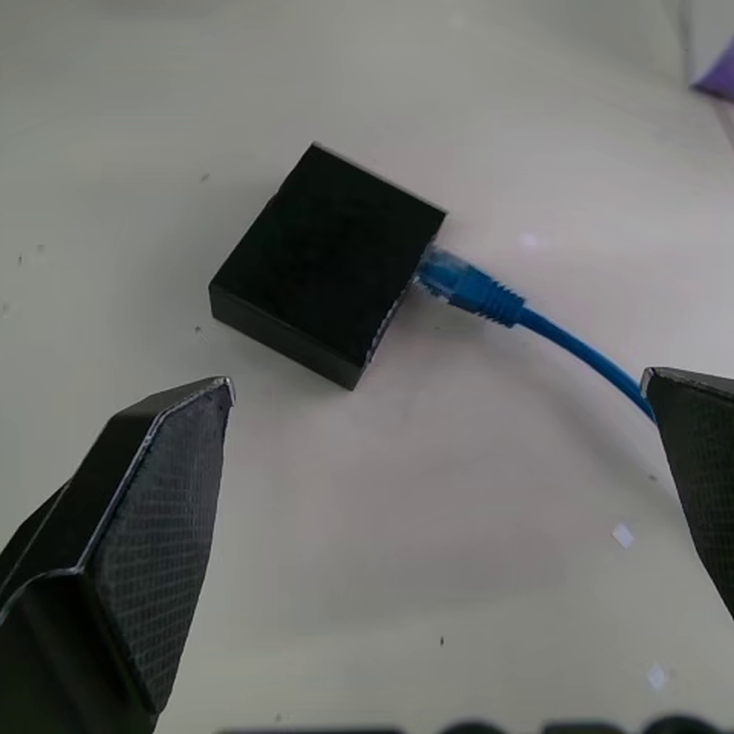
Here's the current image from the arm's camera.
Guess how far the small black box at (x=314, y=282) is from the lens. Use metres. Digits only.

0.158

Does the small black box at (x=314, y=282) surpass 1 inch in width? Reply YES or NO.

YES

